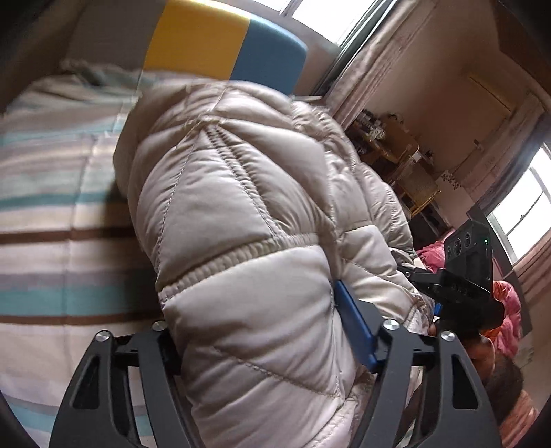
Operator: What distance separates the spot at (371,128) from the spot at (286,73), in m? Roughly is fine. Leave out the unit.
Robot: 0.94
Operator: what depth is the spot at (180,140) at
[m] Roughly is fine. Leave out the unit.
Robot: 0.09
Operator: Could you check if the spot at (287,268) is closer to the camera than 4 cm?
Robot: No
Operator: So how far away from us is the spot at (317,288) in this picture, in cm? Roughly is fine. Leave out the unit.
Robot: 8
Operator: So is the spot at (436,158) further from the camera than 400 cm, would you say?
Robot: No
